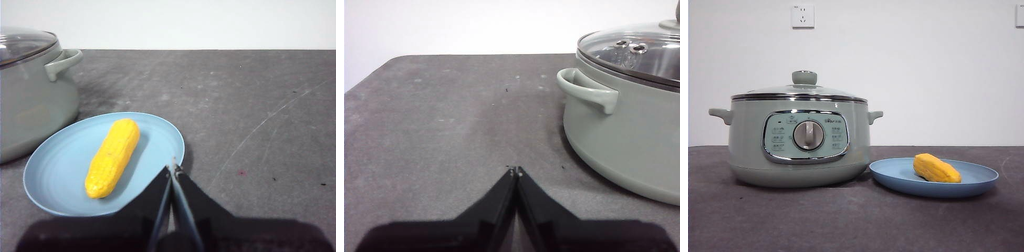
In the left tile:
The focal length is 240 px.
Width of the corn @ (113, 156) please. A rough figure will do. 38 mm
How far back from the lens is the steamer @ (31, 105)? A rough figure will do. 310 mm
Of the plate @ (58, 158) and the corn @ (113, 156), which is a longer way from the camera? the plate
